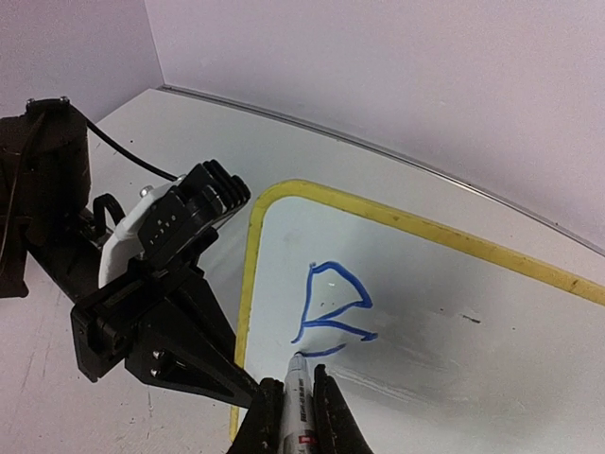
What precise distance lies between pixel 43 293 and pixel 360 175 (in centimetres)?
44.4

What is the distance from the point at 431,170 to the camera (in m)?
0.453

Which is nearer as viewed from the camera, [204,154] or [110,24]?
[204,154]

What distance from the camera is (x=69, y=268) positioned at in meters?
0.171

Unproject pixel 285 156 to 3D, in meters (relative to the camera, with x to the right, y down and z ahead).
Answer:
(-0.015, -0.100, 0.456)

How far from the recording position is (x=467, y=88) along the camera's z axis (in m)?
0.350

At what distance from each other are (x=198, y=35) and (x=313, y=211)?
59.4 cm

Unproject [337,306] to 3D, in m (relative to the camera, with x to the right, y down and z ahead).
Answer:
(0.017, 0.032, 0.126)

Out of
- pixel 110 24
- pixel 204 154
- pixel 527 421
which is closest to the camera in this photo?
pixel 527 421

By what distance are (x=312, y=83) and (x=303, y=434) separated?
505 mm

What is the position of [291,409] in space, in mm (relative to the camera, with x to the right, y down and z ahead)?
(-1, 46, 73)

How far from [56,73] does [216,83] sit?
33.9 cm

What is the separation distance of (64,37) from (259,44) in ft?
1.299

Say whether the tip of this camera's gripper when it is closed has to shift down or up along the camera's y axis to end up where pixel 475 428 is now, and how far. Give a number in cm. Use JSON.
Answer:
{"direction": "down", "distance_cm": 4.3}

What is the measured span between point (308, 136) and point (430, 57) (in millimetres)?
215

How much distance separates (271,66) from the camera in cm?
50.7

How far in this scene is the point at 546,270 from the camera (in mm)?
85

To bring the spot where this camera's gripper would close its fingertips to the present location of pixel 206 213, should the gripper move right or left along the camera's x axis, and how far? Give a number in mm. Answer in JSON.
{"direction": "left", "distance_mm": 38}

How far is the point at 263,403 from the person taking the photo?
0.073 m

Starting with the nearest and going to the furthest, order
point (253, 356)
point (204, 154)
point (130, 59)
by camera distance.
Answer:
1. point (253, 356)
2. point (204, 154)
3. point (130, 59)

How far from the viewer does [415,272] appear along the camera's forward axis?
107 mm

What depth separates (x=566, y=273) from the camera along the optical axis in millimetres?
83

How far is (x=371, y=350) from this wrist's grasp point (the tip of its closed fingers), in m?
0.044

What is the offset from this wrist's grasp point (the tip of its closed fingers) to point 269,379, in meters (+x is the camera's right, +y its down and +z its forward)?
(-0.009, -0.009, -0.010)

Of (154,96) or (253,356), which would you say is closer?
(253,356)

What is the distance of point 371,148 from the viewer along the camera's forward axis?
0.492 m

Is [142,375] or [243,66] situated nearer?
[142,375]
